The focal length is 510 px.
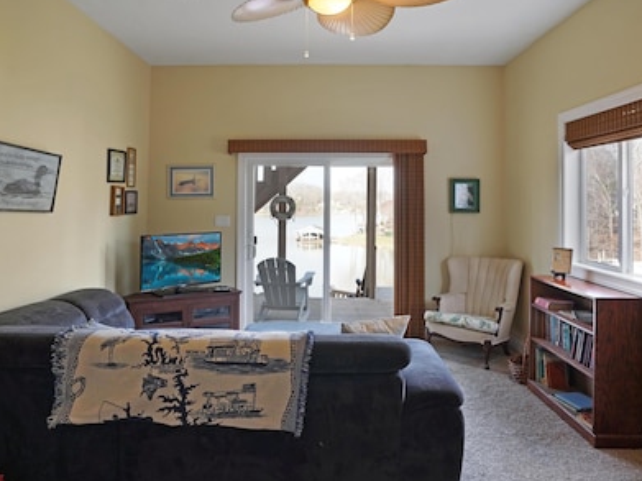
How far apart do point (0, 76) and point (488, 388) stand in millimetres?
3962

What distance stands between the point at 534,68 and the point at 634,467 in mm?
3231

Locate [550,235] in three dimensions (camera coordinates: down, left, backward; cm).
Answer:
(-4, -188, -441)

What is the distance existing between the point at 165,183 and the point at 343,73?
2.17m

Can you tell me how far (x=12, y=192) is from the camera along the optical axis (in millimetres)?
2870

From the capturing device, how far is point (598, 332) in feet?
10.3

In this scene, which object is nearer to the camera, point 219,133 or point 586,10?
point 586,10

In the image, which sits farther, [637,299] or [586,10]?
[586,10]

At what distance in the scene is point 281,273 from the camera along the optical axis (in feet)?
17.8

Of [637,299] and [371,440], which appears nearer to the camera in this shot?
[371,440]

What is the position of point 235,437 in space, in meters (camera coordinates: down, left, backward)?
(0.88, 0.39, -2.28)

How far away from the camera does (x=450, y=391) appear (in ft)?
7.72

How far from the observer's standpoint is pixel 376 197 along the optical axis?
5510 mm

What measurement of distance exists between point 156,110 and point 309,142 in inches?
64.5

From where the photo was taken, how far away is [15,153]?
9.41 feet

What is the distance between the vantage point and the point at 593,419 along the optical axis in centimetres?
318

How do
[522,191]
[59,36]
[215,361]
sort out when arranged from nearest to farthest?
[215,361] < [59,36] < [522,191]

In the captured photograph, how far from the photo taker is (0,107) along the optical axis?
2767 millimetres

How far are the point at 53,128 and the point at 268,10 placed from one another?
1.80 meters

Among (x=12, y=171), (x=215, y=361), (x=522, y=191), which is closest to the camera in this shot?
(x=215, y=361)

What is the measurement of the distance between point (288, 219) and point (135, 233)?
1.57 meters

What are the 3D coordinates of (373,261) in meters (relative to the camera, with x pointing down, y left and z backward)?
(0.23, -0.55, -5.57)

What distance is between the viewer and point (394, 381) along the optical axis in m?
2.29
